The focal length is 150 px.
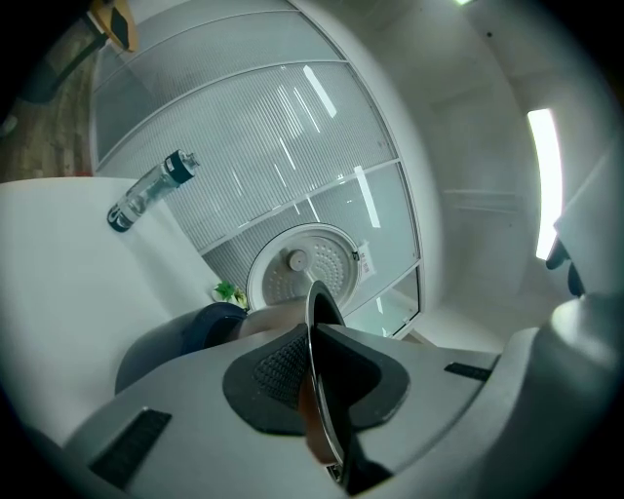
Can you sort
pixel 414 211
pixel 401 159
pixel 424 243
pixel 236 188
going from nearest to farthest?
pixel 236 188, pixel 401 159, pixel 414 211, pixel 424 243

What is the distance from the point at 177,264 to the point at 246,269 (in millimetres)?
563

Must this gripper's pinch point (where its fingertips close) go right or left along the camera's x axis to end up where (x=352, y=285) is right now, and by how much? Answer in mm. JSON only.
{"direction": "right", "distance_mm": 99}

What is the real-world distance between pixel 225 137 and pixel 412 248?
192.5cm

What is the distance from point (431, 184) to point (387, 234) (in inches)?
35.80

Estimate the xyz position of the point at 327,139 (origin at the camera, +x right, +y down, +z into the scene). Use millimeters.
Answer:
(117, -820, 922)

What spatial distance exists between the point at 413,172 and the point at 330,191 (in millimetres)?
1010

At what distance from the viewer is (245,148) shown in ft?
2.559

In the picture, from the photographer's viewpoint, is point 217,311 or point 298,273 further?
point 298,273

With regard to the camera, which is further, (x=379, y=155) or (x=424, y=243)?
(x=424, y=243)

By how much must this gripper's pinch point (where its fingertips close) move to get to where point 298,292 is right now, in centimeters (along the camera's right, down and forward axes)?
(-3.5, 3.8, 20.8)

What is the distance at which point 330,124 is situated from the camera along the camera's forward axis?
899 millimetres

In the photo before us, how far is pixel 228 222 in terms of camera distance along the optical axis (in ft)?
2.802

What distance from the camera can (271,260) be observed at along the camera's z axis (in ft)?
0.878

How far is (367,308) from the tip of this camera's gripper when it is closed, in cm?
162.7

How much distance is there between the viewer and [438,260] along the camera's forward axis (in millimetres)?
1609

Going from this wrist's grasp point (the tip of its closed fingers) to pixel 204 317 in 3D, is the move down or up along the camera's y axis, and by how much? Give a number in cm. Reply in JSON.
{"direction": "down", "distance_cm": 2.7}

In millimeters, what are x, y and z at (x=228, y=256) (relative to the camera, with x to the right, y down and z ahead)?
(-543, 34, 896)

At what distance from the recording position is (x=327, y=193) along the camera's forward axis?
3.311ft

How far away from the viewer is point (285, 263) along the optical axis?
11.15 inches

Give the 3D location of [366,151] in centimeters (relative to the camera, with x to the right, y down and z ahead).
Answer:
(45.2, -82.5, 103.2)

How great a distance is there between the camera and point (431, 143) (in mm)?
1210

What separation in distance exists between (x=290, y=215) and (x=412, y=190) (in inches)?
49.53

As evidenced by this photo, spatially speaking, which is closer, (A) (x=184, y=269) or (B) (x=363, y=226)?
(A) (x=184, y=269)

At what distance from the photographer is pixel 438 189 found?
137.0 centimetres

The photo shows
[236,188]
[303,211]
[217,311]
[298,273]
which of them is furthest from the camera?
[303,211]

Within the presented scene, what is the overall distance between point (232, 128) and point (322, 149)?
2.061 ft
